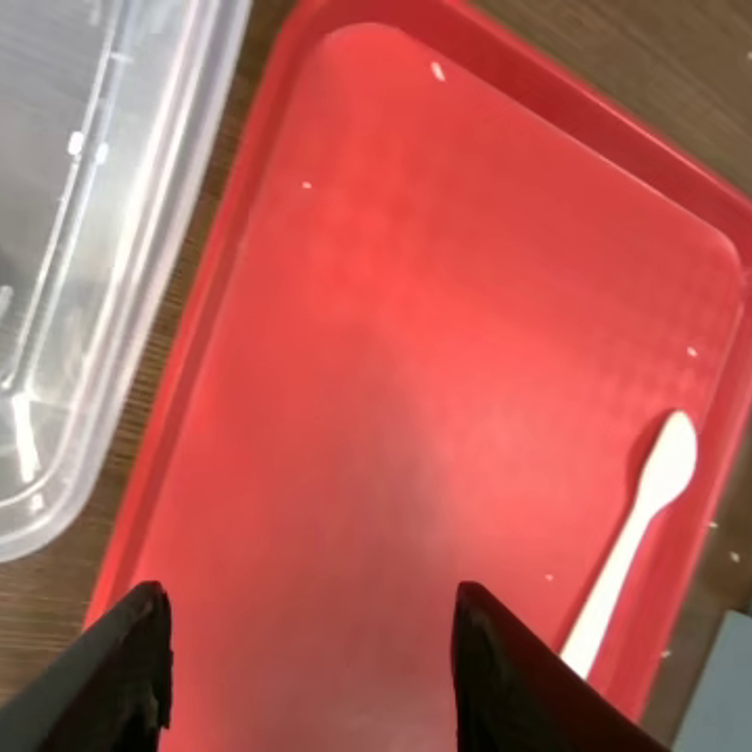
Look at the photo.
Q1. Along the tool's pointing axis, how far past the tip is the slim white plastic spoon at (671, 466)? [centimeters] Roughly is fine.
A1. 22

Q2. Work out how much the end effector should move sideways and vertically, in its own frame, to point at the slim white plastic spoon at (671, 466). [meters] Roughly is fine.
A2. 0.18 to the right, 0.12 down

